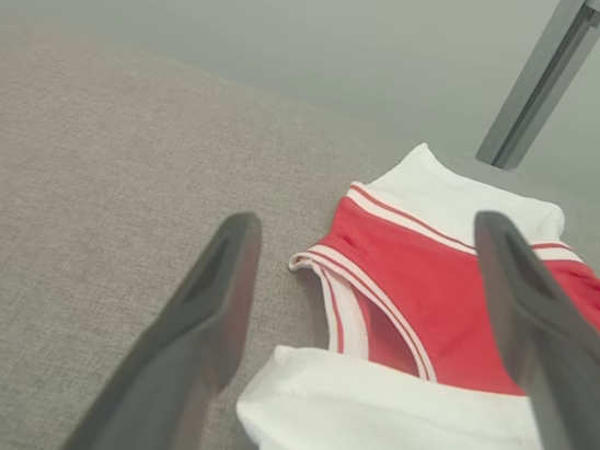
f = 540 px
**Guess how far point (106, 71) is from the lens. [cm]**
38.6 centimeters

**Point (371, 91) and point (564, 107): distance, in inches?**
10.2 inches

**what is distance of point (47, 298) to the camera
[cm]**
22.6 centimeters

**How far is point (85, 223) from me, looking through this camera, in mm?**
262 millimeters

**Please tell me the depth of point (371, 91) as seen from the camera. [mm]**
687 millimeters

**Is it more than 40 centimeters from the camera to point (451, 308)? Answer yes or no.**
no

